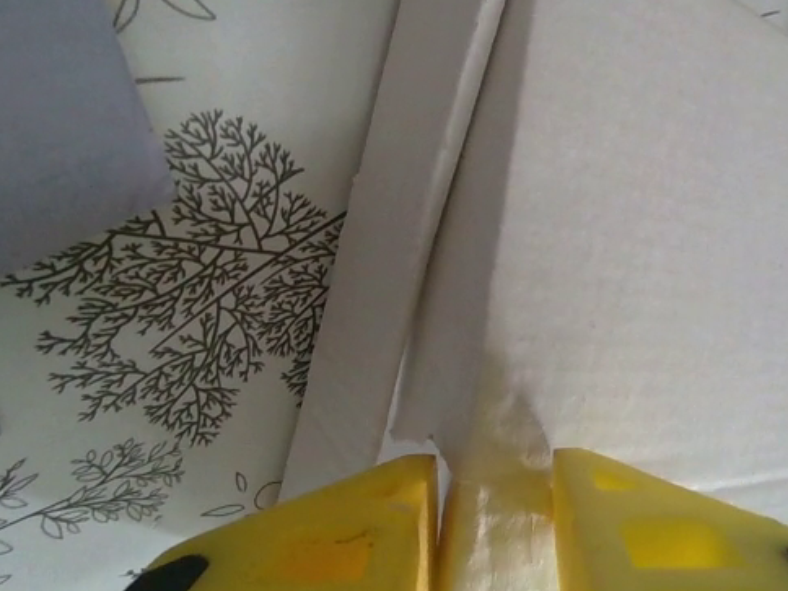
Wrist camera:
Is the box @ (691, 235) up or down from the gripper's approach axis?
up
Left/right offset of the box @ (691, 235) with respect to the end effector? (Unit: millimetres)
33 millimetres to the right
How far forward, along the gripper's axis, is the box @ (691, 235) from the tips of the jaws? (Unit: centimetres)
2.8 centimetres
